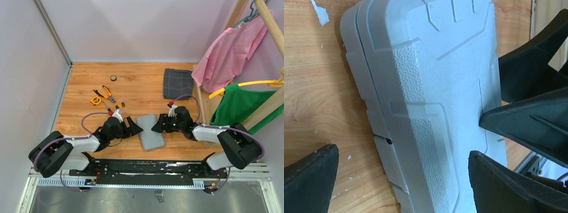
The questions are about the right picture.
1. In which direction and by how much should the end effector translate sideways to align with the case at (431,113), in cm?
1.6 cm right
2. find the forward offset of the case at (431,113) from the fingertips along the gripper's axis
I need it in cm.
1.1 cm
